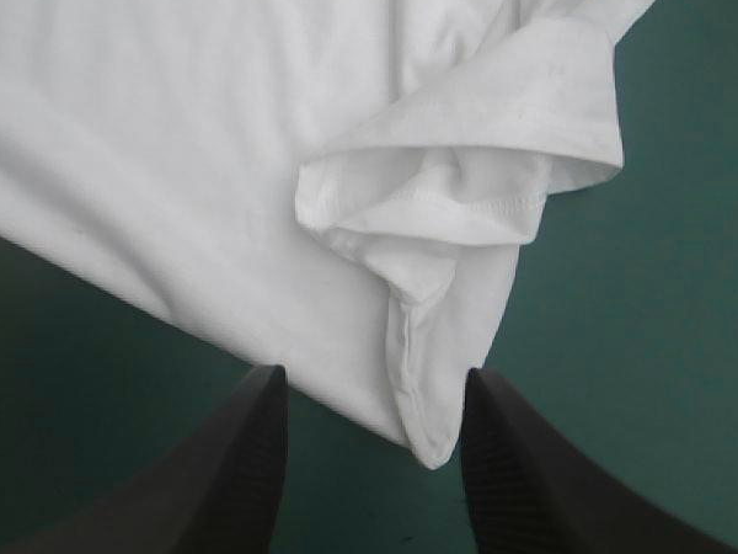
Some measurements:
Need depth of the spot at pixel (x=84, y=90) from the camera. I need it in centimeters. It's 28.3 cm away.
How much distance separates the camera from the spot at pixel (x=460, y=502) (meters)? Roughly 0.277 m.
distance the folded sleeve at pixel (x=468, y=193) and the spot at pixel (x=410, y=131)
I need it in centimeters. That's roughly 4.0 cm.
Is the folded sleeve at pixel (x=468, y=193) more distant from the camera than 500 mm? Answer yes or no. no
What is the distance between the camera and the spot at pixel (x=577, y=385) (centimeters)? Somewhere near 28.1 cm.
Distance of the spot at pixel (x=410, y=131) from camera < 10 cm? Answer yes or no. no
